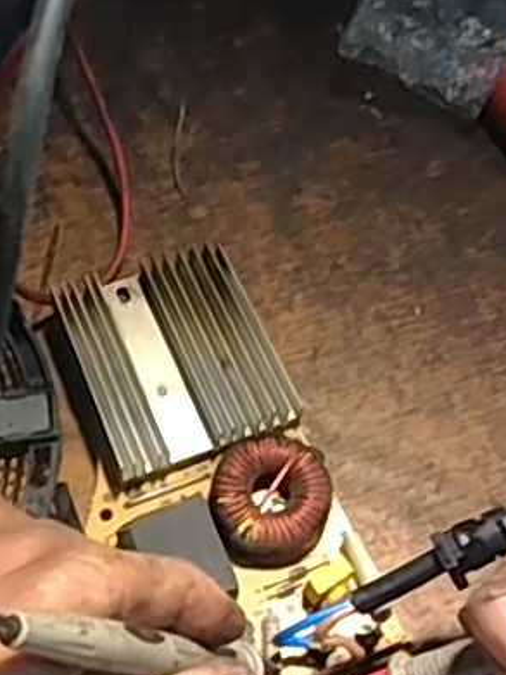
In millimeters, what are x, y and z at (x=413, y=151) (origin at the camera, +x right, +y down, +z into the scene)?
(64, -75, 383)

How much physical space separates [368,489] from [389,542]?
1.8cm

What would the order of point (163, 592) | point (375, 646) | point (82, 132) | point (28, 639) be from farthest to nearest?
1. point (82, 132)
2. point (375, 646)
3. point (163, 592)
4. point (28, 639)

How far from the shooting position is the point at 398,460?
12.26 inches

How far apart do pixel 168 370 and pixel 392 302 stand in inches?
3.44

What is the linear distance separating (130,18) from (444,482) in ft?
0.779

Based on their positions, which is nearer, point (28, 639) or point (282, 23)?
point (28, 639)

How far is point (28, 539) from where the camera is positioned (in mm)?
208

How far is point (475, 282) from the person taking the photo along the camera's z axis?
0.351m

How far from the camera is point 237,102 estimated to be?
0.391 meters

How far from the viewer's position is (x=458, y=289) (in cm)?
34.9

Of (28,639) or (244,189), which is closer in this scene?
(28,639)

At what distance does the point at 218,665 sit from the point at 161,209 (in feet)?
0.631

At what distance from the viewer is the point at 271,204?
0.363 meters

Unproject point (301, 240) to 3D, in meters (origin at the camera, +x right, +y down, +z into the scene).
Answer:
(0.018, -0.036, 0.355)

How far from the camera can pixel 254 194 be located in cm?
36.5

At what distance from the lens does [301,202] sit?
0.364 meters

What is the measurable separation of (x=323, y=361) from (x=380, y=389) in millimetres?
21

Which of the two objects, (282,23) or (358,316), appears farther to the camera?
(282,23)

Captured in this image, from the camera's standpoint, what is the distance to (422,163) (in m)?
0.380

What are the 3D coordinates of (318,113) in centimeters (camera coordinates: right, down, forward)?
(2.7, -9.2, 39.0)

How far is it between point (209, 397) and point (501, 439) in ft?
0.320

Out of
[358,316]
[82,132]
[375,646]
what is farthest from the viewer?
[82,132]
